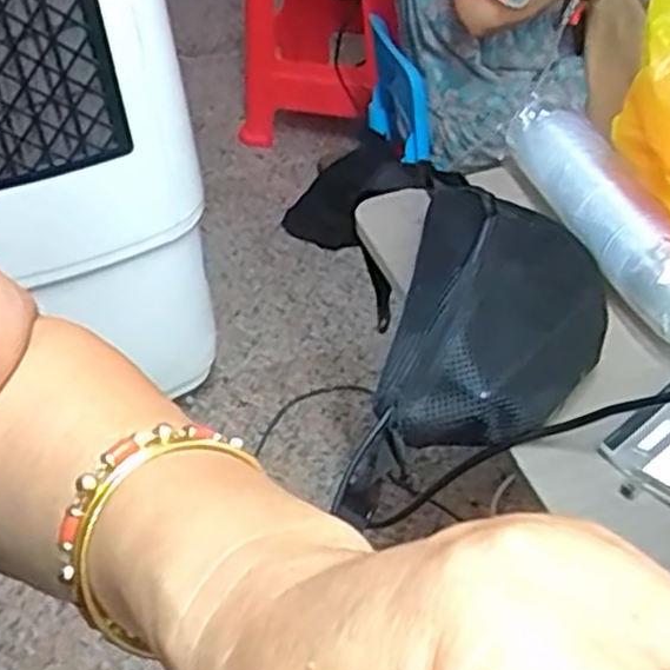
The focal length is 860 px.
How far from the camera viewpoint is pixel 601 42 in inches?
50.58

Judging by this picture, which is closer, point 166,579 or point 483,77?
point 166,579

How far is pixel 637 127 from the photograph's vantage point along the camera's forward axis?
23.77 inches

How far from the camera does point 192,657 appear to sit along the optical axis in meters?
0.17

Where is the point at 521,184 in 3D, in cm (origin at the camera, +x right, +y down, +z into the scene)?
(17.1, -13.9, 77.7)

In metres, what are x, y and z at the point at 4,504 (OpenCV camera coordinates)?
(-0.099, 0.051, 0.267)

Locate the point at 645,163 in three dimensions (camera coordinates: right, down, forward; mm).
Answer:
(229, -127, 616)

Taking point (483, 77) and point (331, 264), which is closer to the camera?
point (483, 77)

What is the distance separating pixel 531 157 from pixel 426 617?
68.1 centimetres

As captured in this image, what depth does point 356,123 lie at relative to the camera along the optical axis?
179.2 cm

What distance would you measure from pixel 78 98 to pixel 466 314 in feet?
1.84

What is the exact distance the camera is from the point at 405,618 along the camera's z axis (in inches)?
5.08

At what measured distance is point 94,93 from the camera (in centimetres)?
91.1

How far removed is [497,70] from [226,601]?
114.6 cm

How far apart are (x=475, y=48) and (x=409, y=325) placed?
28.50 inches

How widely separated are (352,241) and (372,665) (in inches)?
55.71

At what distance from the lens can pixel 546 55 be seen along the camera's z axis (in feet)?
4.15

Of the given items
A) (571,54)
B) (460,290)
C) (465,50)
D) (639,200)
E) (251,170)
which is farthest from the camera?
(251,170)

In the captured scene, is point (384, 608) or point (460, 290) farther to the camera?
point (460, 290)

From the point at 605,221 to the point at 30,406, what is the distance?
0.51 metres

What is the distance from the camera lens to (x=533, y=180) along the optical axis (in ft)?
2.47

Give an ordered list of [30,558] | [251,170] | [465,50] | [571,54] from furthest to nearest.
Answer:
[251,170] > [571,54] > [465,50] > [30,558]

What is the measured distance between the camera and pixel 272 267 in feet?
5.10
